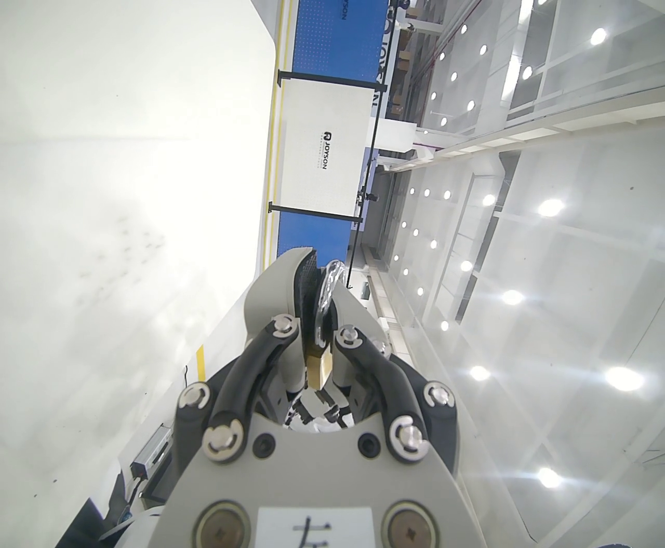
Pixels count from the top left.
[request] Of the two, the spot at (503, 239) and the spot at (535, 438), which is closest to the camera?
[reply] the spot at (535, 438)
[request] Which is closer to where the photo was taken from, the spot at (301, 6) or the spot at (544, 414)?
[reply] the spot at (301, 6)
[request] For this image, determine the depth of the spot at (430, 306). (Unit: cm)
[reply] approximately 971 cm
